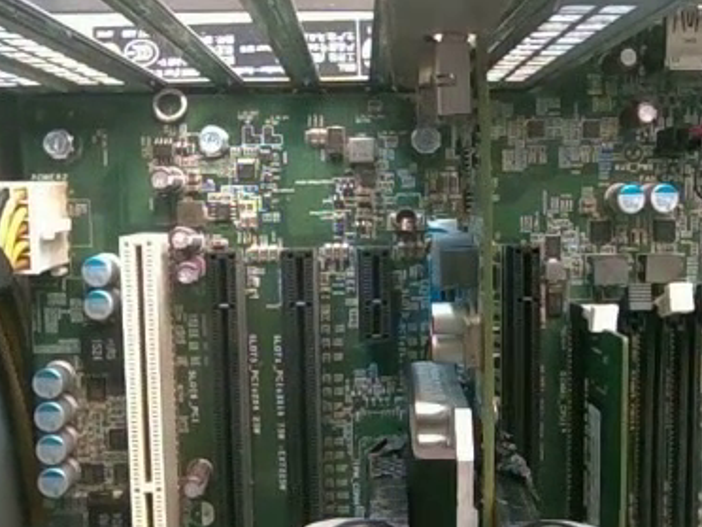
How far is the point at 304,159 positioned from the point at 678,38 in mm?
105

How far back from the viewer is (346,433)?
0.213m

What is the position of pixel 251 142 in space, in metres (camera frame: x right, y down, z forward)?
(-0.027, -0.033, 0.207)

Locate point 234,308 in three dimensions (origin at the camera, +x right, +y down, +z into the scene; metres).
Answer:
(-0.032, 0.012, 0.208)

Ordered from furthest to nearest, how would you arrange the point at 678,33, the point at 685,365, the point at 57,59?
the point at 685,365
the point at 678,33
the point at 57,59

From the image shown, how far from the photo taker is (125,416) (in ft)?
0.699

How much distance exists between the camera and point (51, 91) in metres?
0.202

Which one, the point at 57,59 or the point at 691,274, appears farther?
the point at 691,274

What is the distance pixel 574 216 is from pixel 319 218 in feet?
0.236

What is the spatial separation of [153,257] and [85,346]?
0.113 feet

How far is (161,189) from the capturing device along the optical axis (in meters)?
0.205

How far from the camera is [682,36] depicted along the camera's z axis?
187 mm

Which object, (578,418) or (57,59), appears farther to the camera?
(578,418)

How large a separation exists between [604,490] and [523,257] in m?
0.066

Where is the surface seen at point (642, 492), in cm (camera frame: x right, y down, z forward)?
(8.5, 6.6, 21.0)

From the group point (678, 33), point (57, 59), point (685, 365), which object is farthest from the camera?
point (685, 365)

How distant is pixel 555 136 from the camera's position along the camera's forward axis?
204 mm

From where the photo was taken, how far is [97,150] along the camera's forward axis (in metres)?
0.207

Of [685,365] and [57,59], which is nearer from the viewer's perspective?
[57,59]

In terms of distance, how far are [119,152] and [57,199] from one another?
0.021m

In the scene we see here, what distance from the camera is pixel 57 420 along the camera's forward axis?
8.19 inches

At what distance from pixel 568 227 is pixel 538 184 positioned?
0.049 ft

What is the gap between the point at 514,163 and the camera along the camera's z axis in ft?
0.674
